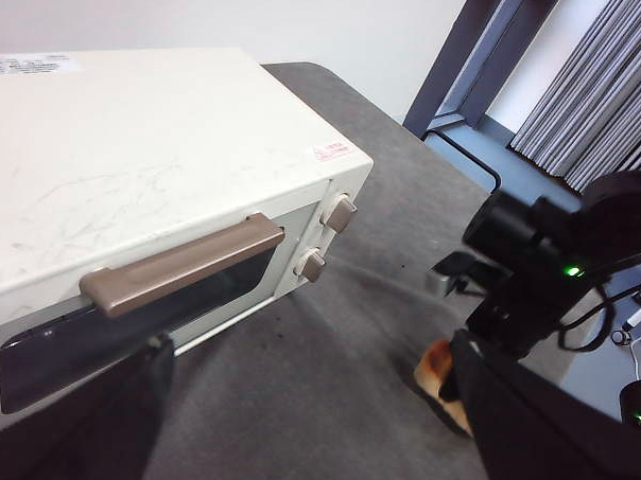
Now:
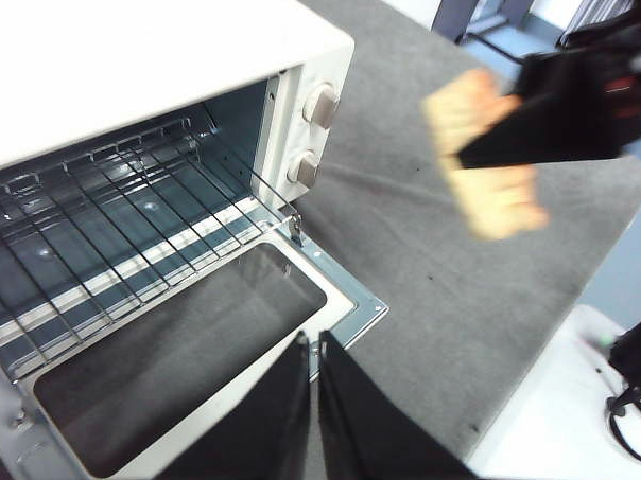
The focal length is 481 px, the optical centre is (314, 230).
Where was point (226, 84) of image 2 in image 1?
[269, 196]
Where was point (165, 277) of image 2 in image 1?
hidden
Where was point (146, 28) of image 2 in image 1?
[197, 135]
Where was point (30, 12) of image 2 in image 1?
[90, 110]
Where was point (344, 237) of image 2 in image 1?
[337, 331]
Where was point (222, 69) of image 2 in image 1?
[265, 182]
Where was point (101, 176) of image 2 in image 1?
hidden
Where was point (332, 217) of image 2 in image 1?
[326, 309]
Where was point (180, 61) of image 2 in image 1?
[229, 172]
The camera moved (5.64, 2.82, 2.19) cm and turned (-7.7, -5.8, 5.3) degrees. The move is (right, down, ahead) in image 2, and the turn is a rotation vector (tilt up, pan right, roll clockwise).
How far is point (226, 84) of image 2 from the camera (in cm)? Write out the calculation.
In image 1: (269, 196)
Lens distortion: small
Without the rotation = (269, 196) rotated by (7.7, 5.8, -5.3) degrees = (311, 133)
Shift in x = 311 − 226 = 85 px
Pixels from centre = 311 − 314 = -3 px
Depth = (focal length × move right − pixels from centre × move ahead) ÷ shift = (481 × 5.64 − (-3) × 2.19) ÷ 85 = (2712.84 − (-6.57)) ÷ 85 = 2719.41 ÷ 85 = 32.0 cm
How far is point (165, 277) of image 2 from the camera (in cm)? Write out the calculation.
In image 1: hidden, so can't triangulate
Depth ≈ 42.2 cm
